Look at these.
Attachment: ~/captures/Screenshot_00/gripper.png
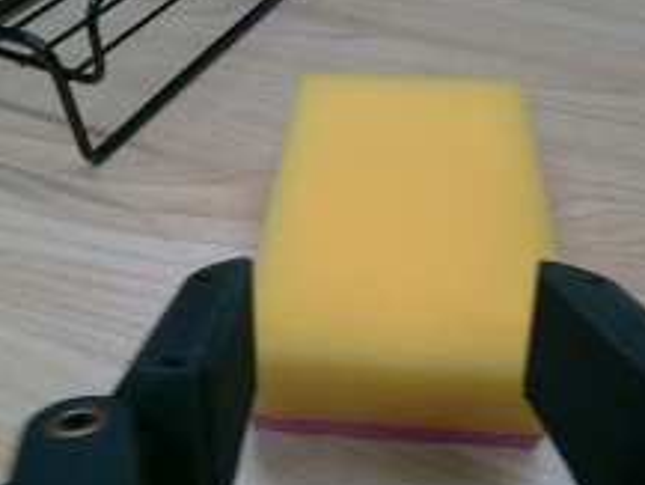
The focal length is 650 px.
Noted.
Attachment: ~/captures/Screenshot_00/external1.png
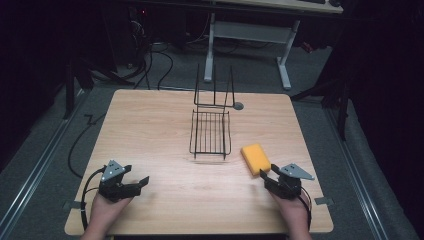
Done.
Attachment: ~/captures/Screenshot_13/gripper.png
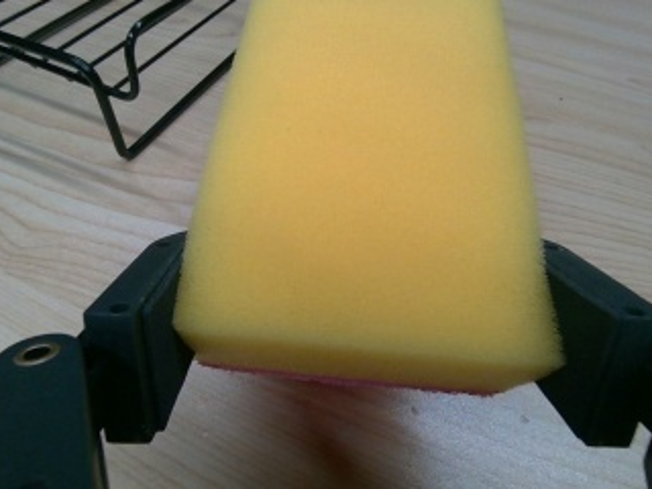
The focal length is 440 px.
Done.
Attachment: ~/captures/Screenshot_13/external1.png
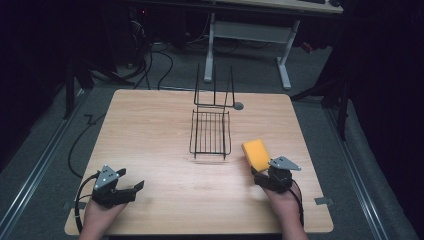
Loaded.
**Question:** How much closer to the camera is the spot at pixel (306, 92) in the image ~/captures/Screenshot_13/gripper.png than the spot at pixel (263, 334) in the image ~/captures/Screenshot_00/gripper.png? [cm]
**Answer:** 3.4

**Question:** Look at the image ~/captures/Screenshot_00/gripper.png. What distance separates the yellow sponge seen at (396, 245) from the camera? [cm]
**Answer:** 14.8

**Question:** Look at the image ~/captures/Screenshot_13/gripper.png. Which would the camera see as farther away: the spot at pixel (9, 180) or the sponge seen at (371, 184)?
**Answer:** spot at pixel (9, 180)

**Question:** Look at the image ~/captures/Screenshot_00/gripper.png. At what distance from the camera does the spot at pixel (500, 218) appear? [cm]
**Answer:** 15.8

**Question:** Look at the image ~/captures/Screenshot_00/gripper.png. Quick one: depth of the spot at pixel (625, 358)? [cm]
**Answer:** 7.2

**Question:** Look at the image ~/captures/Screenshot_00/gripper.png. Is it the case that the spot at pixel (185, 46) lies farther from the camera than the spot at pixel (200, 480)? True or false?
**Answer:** True.

